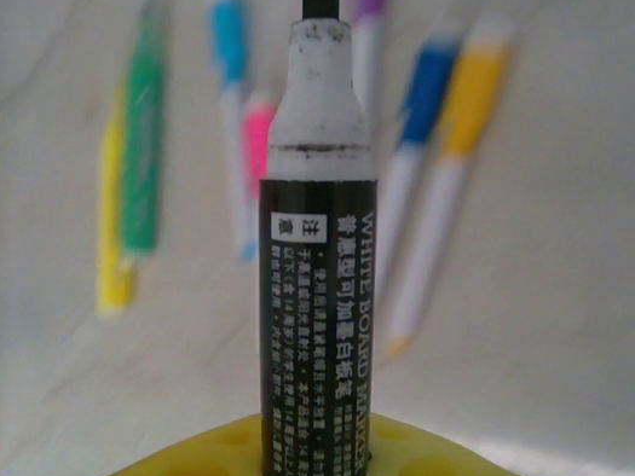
Operator: How much jaw opening does the green-capped pen seen at x=146, y=61 require?
Robot: 1.6 centimetres
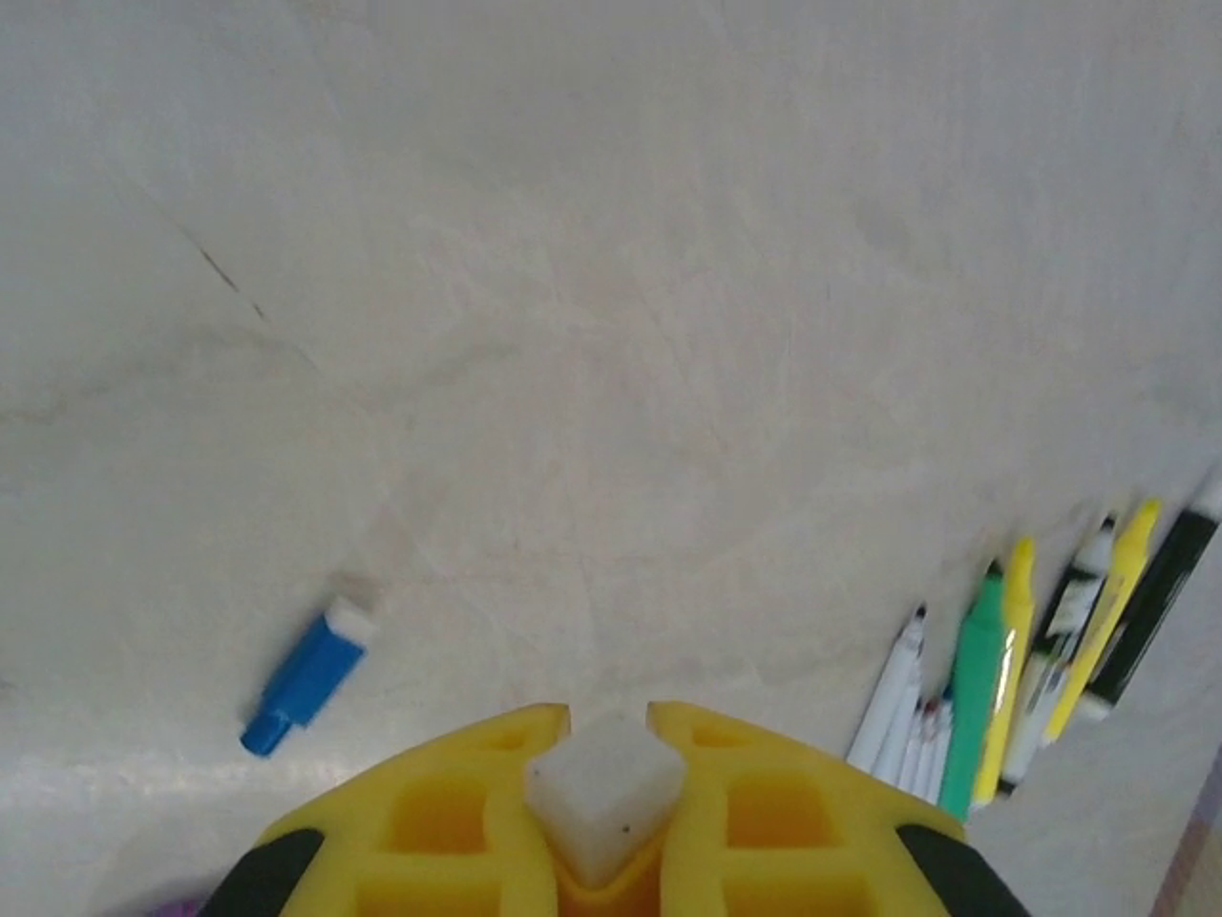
Operator: How much jaw opening does the blue cap seen at x=325, y=654 require?
Robot: 1.4 centimetres
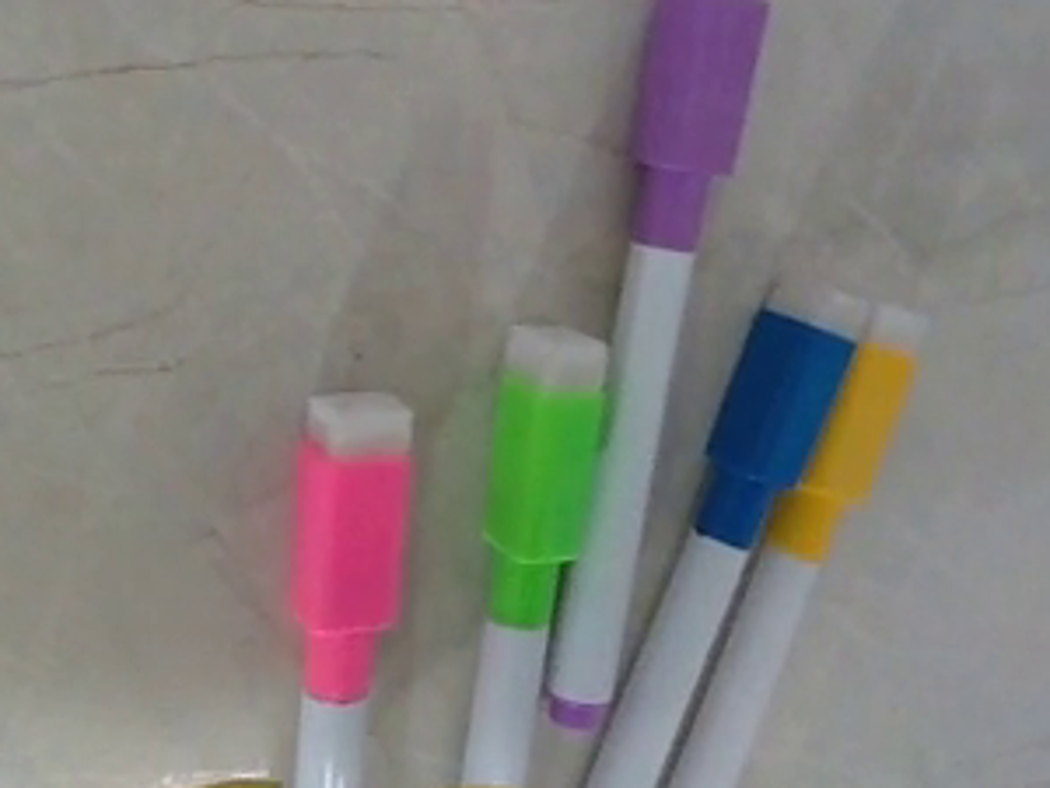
Operator: How much jaw opening does the green cap seen at x=547, y=422 require?
a: 3.1 centimetres
b: 1.4 centimetres
Robot: b: 1.4 centimetres
